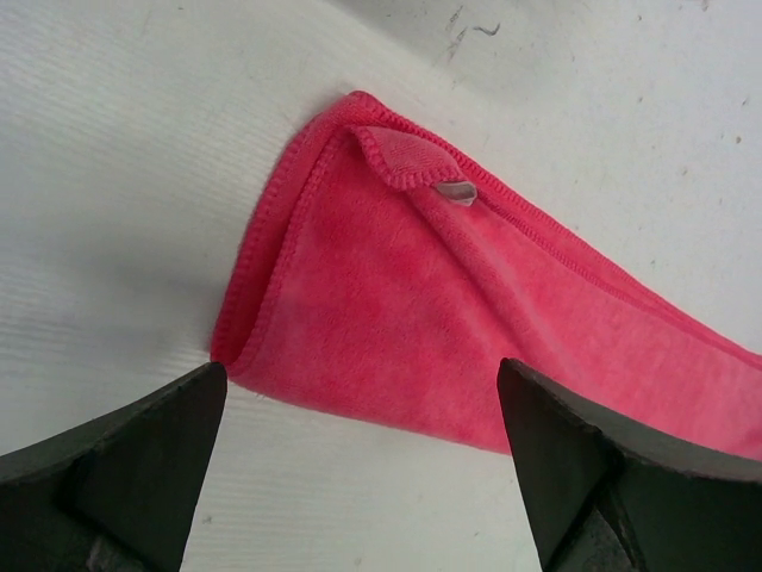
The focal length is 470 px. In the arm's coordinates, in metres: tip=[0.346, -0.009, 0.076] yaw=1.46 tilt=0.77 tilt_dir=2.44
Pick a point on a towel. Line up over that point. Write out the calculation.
Towel: pixel (395, 271)
Where the gripper would land: (301, 318)
Offset right in the image ≈ 0.046 m
Offset up in the image ≈ 0.016 m
Image right, in the arm's axes = (cos(yaw), sin(yaw)) = (cos(1.46), sin(1.46)) = (0.111, 0.994)
Image up, in the arm's axes = (-sin(yaw), cos(yaw)) = (-0.994, 0.111)
Move = offset right × image right + offset up × image up = 0.046 × (0.111, 0.994) + 0.016 × (-0.994, 0.111) = (-0.011, 0.048) m
New position = tip + move = (0.346, -0.009) + (-0.011, 0.048) = (0.335, 0.039) m
Length of the move = √((-0.011)² + 0.048²) = 0.049 m
Already lined up (within 0.02 m)? 0.049 ≥ 0.02, so no
